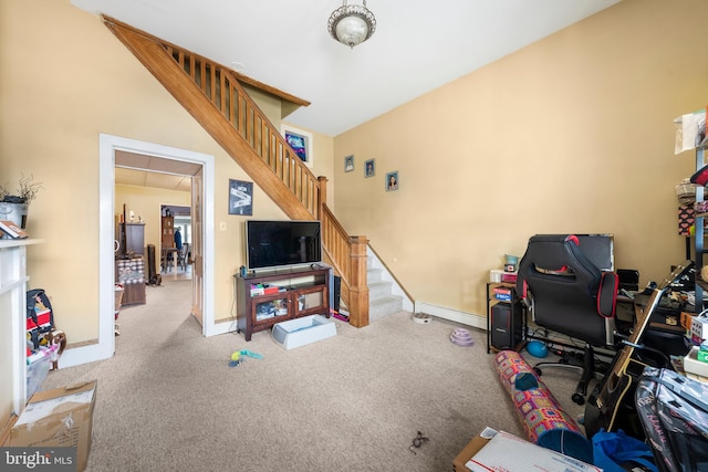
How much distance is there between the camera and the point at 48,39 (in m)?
2.35

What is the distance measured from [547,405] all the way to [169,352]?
3.25 metres

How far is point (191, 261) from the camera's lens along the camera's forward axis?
3.73 m

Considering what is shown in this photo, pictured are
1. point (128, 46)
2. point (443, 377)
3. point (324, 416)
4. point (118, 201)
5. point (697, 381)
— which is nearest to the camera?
point (697, 381)

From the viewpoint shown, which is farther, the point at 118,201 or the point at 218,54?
the point at 118,201

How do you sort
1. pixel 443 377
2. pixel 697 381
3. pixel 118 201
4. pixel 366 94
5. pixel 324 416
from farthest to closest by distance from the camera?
pixel 118 201
pixel 366 94
pixel 443 377
pixel 324 416
pixel 697 381

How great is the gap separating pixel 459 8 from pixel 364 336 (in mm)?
3404

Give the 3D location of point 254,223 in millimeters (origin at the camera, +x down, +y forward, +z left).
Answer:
(-147, 3188, 1199)

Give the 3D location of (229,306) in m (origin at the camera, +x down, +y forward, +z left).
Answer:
(0.89, 3.31, 1.56)

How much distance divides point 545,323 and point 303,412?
1.94 metres

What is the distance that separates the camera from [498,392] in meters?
1.99

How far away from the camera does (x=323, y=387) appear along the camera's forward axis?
2074mm

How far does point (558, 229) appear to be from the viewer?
269cm

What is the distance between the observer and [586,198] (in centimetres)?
253

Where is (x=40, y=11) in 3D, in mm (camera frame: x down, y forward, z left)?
(-1981, 2322, 2766)

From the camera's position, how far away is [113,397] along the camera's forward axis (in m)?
1.94

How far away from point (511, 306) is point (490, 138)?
1966 mm

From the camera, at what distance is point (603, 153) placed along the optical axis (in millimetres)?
2426

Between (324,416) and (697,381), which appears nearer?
(697,381)

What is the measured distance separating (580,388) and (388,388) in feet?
4.60

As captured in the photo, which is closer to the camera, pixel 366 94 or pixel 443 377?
pixel 443 377

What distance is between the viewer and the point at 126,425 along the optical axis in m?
1.66

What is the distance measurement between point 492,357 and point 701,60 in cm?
290
